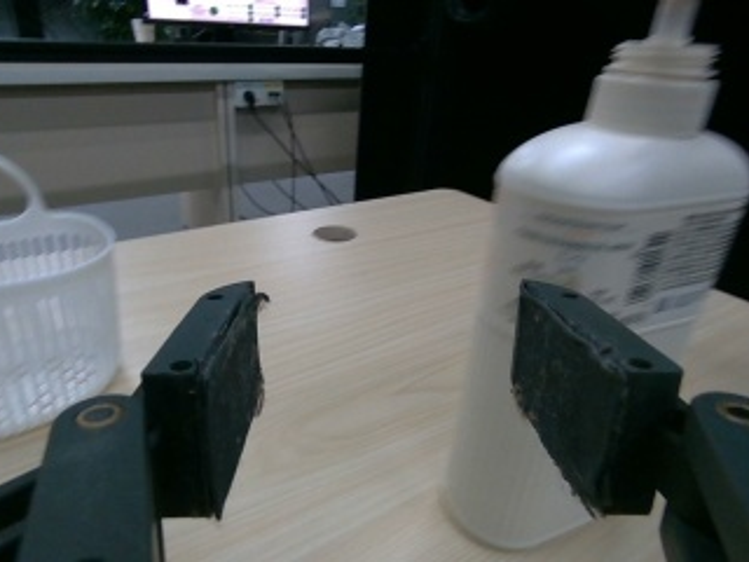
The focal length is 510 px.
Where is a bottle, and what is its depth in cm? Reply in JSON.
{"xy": [626, 188], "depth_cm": 15.4}
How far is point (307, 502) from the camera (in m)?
0.26
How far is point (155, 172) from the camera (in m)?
1.64
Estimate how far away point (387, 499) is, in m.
0.26
